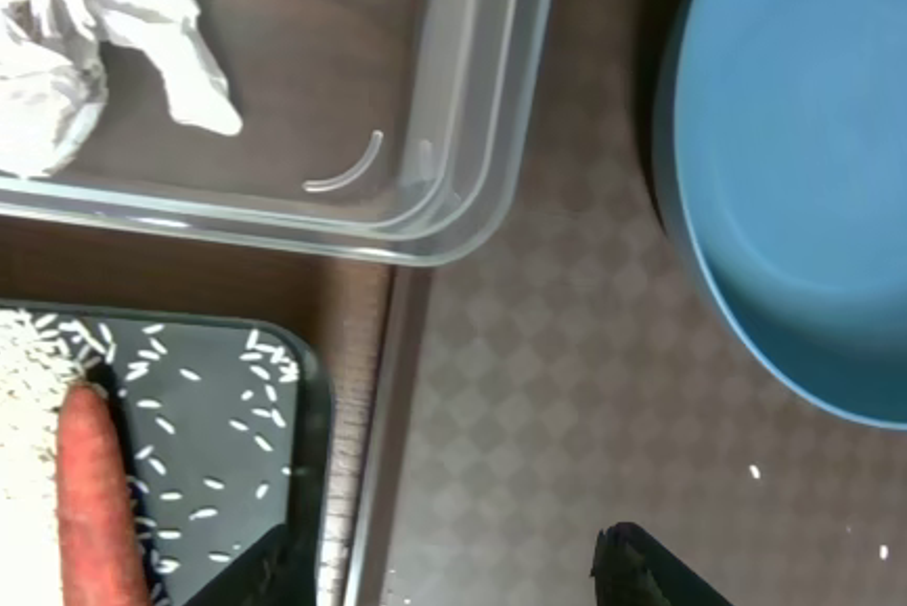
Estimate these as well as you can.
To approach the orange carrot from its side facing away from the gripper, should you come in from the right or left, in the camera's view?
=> Left
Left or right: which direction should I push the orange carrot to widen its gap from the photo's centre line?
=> Left
